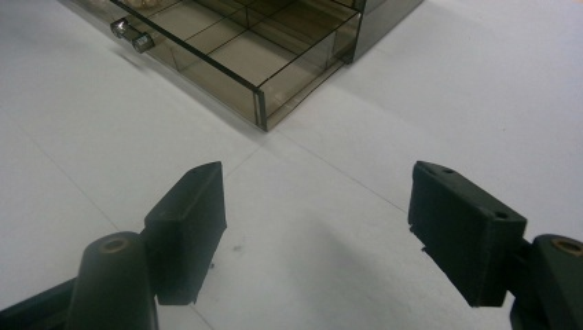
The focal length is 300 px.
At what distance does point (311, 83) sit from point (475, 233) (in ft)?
0.474

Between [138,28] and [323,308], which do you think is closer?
[323,308]

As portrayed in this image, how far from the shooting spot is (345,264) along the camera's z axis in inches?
5.18

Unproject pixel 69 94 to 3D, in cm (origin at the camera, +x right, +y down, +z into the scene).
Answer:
(-13.7, -4.3, 18.4)

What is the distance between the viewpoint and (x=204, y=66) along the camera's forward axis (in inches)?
6.51

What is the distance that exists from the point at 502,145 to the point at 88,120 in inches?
9.56

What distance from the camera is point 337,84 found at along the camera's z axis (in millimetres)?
198

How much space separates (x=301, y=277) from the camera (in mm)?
128

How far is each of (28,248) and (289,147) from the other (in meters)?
0.128

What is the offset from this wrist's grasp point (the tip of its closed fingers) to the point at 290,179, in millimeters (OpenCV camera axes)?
(-9, 1, 43)

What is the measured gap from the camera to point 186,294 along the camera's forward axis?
70mm

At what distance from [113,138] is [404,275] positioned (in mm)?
166

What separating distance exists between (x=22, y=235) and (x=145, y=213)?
0.172ft

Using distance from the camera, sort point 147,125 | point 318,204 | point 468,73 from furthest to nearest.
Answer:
1. point 468,73
2. point 147,125
3. point 318,204

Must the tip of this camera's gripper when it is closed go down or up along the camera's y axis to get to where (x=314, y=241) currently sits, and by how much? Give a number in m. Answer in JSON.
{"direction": "down", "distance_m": 0.029}

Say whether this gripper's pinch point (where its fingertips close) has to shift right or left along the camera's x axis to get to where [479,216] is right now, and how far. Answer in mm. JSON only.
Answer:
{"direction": "right", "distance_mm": 34}

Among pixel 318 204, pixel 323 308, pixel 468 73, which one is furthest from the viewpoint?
pixel 468 73

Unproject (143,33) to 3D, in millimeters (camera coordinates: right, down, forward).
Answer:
(-93, -82, 187)

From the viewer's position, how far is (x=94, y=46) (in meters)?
0.212

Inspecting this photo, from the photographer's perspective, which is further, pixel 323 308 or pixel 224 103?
pixel 224 103

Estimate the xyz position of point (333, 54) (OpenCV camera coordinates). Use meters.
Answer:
(0.027, -0.071, 0.192)

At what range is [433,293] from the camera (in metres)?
0.126

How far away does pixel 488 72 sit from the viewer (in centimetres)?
21.3

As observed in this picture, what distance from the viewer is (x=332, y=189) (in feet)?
0.502

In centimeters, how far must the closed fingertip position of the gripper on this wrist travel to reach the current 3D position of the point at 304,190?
4.0

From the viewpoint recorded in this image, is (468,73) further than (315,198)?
Yes

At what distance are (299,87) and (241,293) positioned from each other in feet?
0.386
